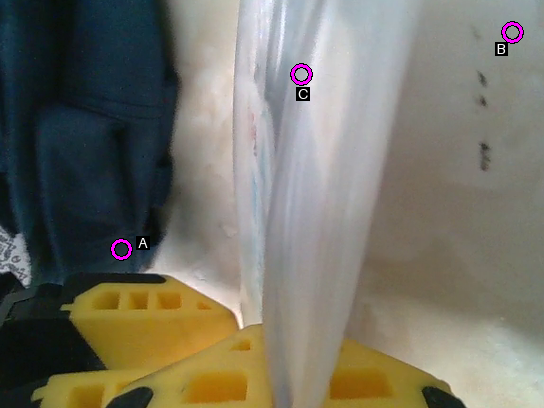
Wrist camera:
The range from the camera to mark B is 6.9 centimeters.
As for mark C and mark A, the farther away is mark A.
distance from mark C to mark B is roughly 4.5 centimeters
